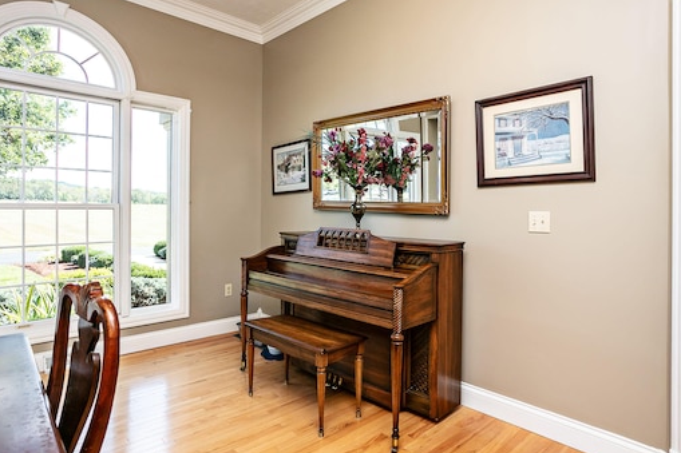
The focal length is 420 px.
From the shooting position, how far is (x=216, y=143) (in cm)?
408

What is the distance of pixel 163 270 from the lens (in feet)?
12.9

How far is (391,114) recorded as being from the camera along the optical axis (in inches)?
114

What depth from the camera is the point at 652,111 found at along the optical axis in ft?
5.86

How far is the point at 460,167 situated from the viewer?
8.38 feet

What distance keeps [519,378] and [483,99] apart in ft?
5.28

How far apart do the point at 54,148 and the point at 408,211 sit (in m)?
2.76

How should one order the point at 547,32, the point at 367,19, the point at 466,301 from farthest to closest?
the point at 367,19 > the point at 466,301 > the point at 547,32

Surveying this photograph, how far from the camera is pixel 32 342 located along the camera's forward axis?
10.7 ft

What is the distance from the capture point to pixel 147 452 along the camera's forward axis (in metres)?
2.18

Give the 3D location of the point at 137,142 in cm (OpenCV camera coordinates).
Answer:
(-176, -74, 372)

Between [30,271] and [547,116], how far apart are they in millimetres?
3704

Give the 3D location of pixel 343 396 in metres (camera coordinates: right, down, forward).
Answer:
(0.02, 1.11, 2.78)

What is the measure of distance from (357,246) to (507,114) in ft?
3.88

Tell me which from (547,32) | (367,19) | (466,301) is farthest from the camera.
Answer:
(367,19)

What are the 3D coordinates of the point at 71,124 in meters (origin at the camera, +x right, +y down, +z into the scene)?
(-2.11, -0.81, 3.40)

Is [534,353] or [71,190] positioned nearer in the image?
[534,353]

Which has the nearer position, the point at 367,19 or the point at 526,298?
the point at 526,298

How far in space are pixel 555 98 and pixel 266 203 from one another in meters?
2.95

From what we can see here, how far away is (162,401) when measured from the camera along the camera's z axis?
274 centimetres

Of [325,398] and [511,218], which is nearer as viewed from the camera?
[511,218]

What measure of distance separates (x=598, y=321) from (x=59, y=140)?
12.7 feet

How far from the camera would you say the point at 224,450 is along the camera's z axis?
2171 mm
